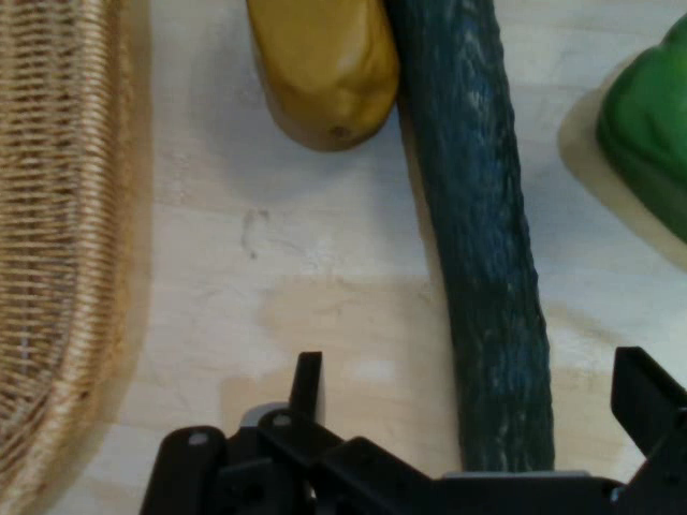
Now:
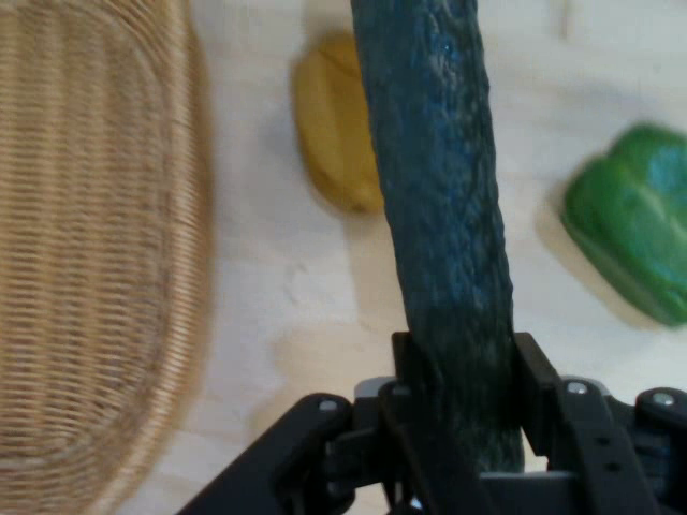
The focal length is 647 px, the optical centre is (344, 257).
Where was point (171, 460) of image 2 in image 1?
[101, 460]
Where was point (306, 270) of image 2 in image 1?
[268, 217]
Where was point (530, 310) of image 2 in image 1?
[559, 258]
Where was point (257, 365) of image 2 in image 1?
[207, 338]
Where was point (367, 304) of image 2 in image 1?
[346, 257]
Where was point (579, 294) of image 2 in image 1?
[617, 237]
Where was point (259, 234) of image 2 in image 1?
[207, 172]
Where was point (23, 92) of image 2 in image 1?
out of view
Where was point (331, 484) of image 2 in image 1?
moved
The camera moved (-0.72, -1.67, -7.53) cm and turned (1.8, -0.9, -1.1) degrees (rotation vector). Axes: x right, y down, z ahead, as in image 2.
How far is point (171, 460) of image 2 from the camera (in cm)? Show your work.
Same point in image 1: (101, 460)
Lens distortion: small
Without the rotation = (101, 460) rotated by (-1.8, 0.9, 1.1) degrees = (106, 477)
Parallax in x = 106 − 171 = -65 px
Pixels from centre = 106 − 344 = -238 px
Depth = (focal length × move right − pixels from centre × move ahead) / parallax = (647 × (-0.72) − (-238) × (-7.53)) / (-65) = (-465.84 − 1792.14) / (-65) = -2257.98 / (-65) = 34.7 cm
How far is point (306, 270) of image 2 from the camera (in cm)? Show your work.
Same point in image 1: (268, 217)
Lens distortion: small
Without the rotation = (268, 217) rotated by (-1.8, 0.9, 1.1) degrees = (279, 236)
Parallax in y = 236 − 270 = -34 px
Pixels from centre = 236 − 257 = -21 px
Depth = (focal length × move down − pixels from centre × move ahead) / parallax = (647 × (-1.67) − (-21) × (-7.53)) / (-34) = (-1080.49 − 158.13) / (-34) = -1238.62 / (-34) = 36.4 cm
